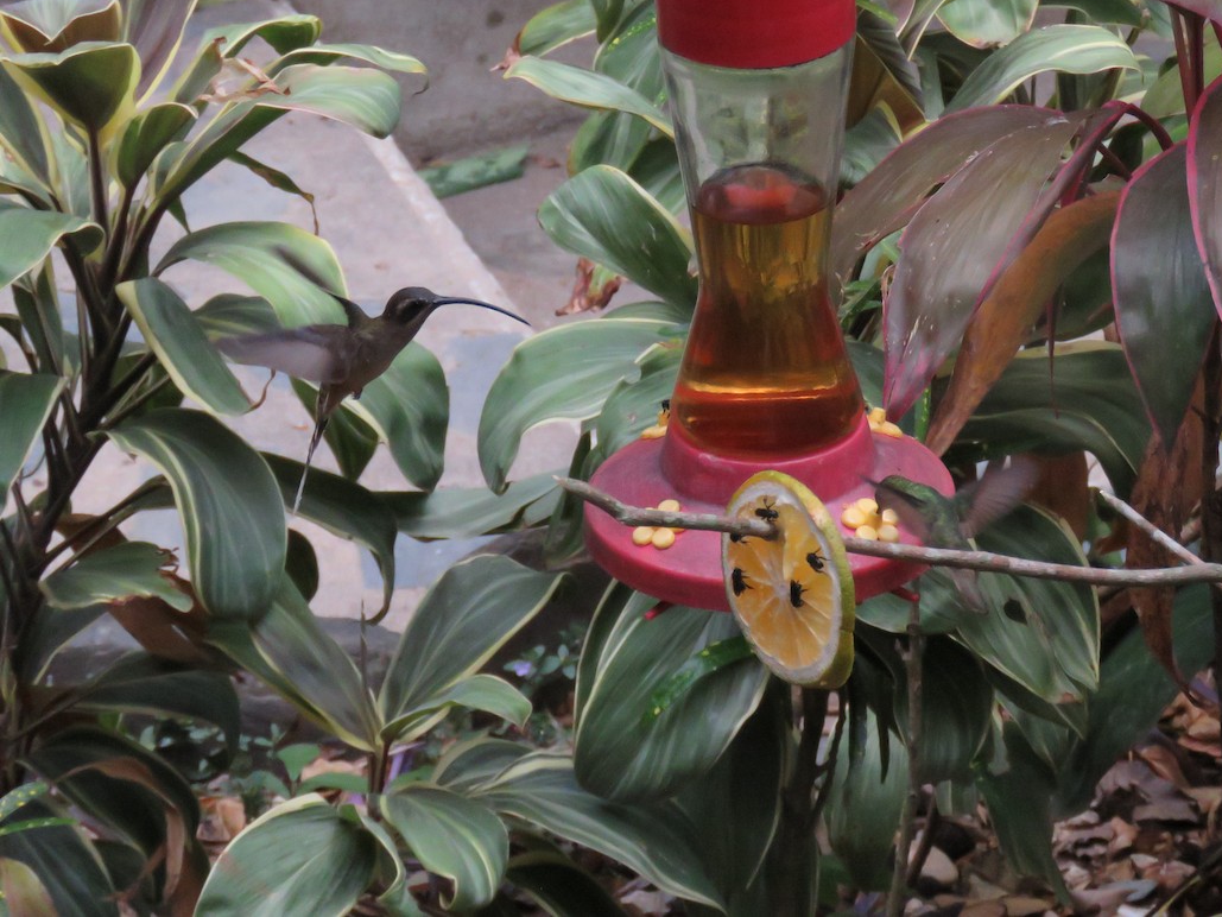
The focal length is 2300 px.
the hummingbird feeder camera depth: 78.5 cm.
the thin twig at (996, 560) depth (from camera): 66.5 cm.
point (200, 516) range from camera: 106.1 cm.
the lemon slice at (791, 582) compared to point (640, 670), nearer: The lemon slice at (791, 582).
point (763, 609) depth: 69.1 cm.
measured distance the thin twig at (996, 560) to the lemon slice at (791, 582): 6.0 cm.
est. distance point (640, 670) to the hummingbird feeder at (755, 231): 29.3 cm.
